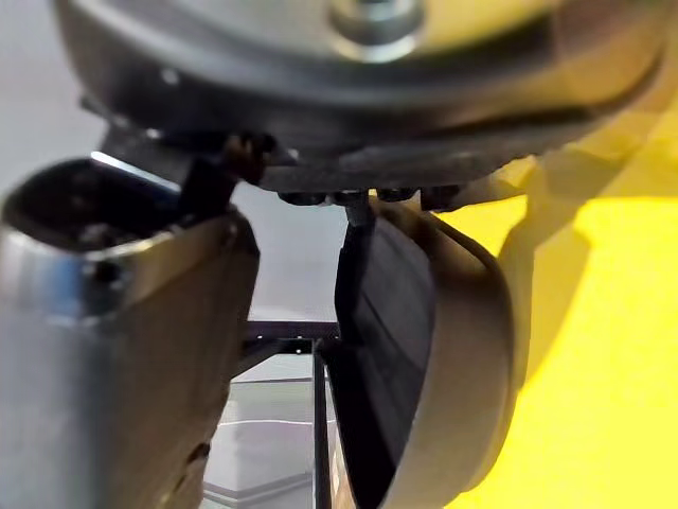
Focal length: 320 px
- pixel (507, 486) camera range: 5.0 in
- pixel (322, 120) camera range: 2.1 in
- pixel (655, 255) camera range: 3.1 in
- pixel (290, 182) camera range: 2.9 in
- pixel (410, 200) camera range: 6.0 in
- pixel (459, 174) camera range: 2.8 in
